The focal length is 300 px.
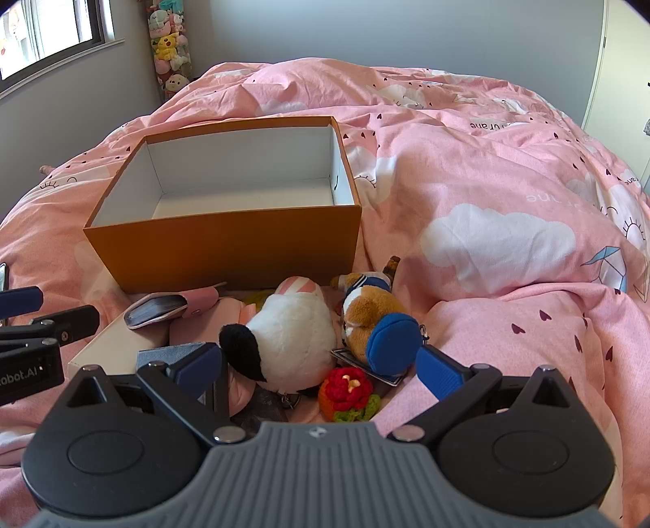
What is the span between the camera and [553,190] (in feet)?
0.94

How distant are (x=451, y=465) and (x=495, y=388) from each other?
41mm

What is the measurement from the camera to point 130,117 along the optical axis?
1498 mm

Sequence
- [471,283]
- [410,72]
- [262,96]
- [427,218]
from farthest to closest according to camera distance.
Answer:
[410,72] > [262,96] > [427,218] > [471,283]

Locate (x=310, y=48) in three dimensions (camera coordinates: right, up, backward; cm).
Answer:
(-6.1, 150.4, -162.8)

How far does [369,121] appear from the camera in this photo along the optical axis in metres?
0.58

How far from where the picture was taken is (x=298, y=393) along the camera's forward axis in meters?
0.26

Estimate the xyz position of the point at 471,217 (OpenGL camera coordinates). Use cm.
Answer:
(15.7, 5.8, -28.4)

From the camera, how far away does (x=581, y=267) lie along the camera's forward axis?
22.2 cm

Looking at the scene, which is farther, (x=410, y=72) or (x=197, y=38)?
(x=197, y=38)

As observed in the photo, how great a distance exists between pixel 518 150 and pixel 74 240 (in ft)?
2.24

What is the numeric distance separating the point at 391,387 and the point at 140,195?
16.63 inches

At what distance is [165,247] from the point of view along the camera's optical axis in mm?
284

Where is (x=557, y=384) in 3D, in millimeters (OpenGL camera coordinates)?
(71, -33, -66)

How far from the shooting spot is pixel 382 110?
57.7 cm

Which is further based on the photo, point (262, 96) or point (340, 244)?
point (262, 96)

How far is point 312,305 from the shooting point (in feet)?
0.84

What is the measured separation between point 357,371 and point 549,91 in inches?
99.96

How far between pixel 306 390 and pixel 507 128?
64.6 cm

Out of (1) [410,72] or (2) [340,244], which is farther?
(1) [410,72]

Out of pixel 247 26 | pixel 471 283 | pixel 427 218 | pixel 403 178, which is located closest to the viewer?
pixel 471 283

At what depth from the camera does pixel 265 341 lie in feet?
0.74

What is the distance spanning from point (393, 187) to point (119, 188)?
1.276ft
